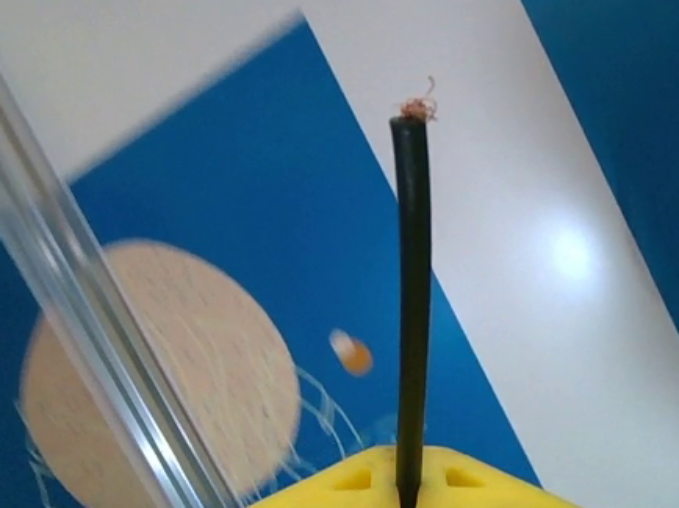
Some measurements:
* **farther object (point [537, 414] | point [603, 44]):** Point [537, 414].
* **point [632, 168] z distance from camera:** 13 inches.
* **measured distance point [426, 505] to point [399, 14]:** 14 inches.
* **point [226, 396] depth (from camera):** 20 inches.
